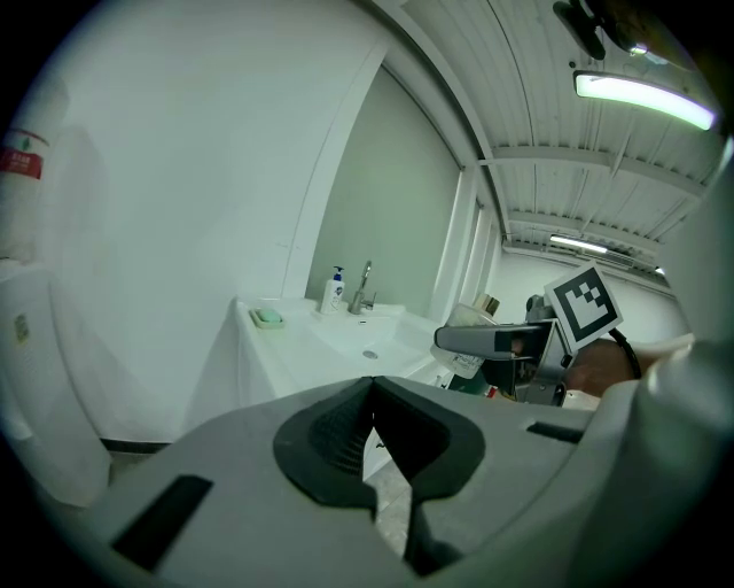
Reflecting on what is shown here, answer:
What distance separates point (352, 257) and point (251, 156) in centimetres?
68.7

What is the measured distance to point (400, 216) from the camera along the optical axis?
46.88 inches

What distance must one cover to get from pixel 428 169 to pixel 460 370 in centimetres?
168.8

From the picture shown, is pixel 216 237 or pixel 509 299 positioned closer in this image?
pixel 216 237

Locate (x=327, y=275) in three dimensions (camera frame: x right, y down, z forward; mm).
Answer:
(-215, -99, 897)

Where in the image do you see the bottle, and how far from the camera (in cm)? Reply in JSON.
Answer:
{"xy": [466, 358], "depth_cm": 17.3}

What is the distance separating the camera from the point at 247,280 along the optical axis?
52.3 centimetres

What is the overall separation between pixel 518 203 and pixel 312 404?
4.073 meters

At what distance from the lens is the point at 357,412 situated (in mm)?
85

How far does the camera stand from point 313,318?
646 mm

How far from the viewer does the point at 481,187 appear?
202.2 cm

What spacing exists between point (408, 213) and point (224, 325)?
133.5 cm

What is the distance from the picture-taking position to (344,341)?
724 millimetres

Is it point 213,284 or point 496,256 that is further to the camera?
point 496,256

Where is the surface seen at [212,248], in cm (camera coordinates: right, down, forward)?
(-48.4, -14.1, 42.3)

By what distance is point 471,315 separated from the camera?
7.03 inches

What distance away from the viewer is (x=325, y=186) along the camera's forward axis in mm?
615

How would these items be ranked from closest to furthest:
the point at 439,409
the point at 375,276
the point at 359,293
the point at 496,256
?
the point at 439,409 → the point at 359,293 → the point at 375,276 → the point at 496,256
